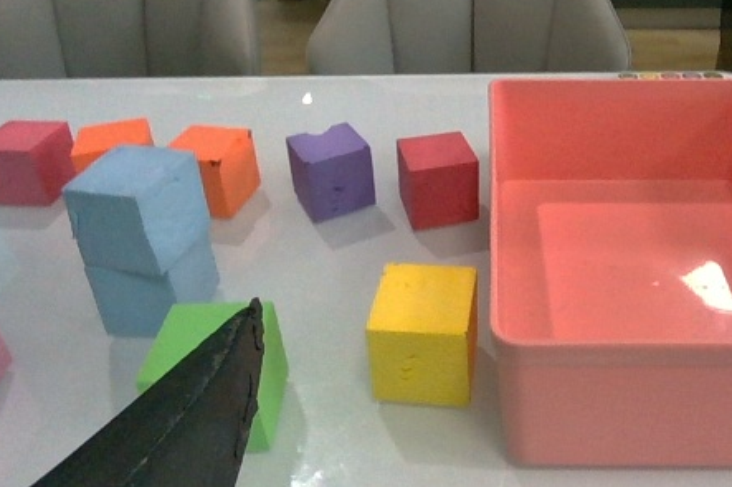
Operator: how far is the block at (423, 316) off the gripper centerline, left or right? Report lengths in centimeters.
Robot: 2.7 centimeters to the left to line up with the block at (423, 316).
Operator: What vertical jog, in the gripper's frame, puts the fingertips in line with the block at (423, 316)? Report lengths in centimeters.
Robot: For the arm to point straight at the block at (423, 316), its up/down shift in the gripper's frame is 19.8 centimeters down.
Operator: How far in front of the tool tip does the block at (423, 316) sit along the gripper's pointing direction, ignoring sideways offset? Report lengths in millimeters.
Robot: 214 millimeters in the pointing direction.
